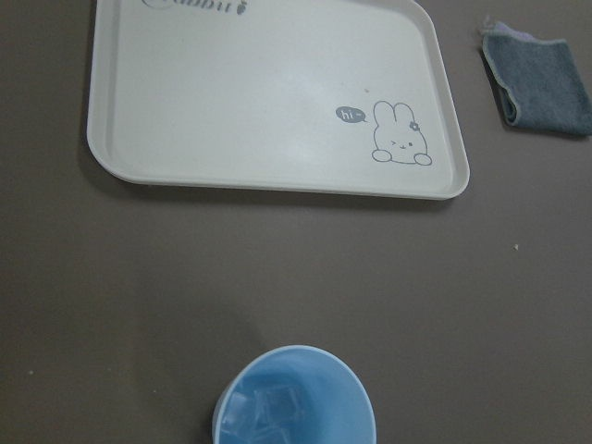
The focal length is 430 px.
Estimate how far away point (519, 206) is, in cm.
41.8
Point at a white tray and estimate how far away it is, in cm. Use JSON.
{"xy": [269, 92], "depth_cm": 37.5}
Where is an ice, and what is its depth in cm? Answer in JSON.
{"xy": [273, 409], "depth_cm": 28.4}
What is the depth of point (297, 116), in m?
0.38
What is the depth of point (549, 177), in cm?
44.4
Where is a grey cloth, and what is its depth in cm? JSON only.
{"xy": [546, 83], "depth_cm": 47.9}
